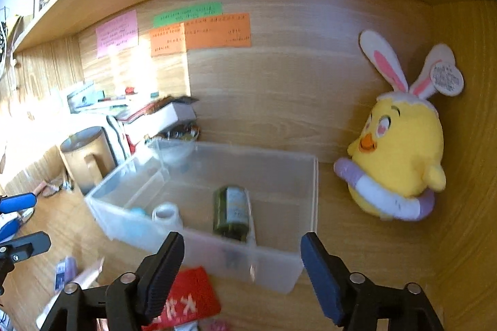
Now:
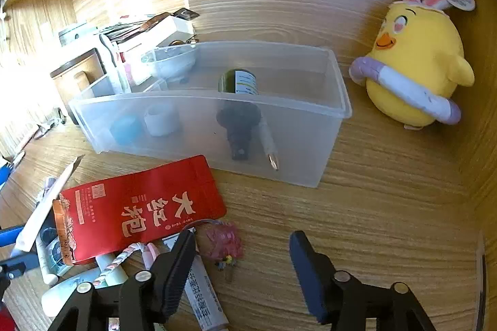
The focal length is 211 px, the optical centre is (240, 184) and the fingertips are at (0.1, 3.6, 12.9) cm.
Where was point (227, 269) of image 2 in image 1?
out of view
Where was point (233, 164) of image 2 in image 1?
[226, 271]
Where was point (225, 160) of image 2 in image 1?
[220, 267]
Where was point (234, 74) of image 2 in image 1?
[228, 191]
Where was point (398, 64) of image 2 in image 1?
[377, 169]
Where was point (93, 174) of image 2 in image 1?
[110, 261]
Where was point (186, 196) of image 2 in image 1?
[190, 298]
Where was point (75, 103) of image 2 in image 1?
[92, 203]
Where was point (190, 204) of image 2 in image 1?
[194, 304]
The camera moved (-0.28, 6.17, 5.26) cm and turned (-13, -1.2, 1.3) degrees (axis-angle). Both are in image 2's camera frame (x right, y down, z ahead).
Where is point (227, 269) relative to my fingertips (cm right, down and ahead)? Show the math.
Match in image 1: out of view, so can't triangulate
Estimated depth: about 12.7 cm
Right of the camera: about -0.8 cm
Down from the camera: about 5.5 cm
From the fingertips = (right, down, depth) - fingertips = (-0.8, 5.5, 12.7) - (0.1, 3.6, 12.9) = (-0.9, 1.9, -0.2) cm
Would the fingertips close on that exact spot? maybe
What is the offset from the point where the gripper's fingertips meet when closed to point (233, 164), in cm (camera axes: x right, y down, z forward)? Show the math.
Match in image 1: (226, 271)
Lens distortion: too large to triangulate
Estimated depth: about 17.1 cm
Right of the camera = (x - centre x) * depth / focal length = (233 - 240) * 17.1 / 211 = -0.6 cm
Down from the camera = (y - centre y) * depth / focal length = (164 - 184) * 17.1 / 211 = -1.6 cm
From the fingertips = (right, down, depth) - fingertips = (-0.6, -1.6, 17.1) - (0.1, 3.6, 12.9) = (-0.7, -5.2, 4.2) cm
Would the fingertips close on that exact spot? no
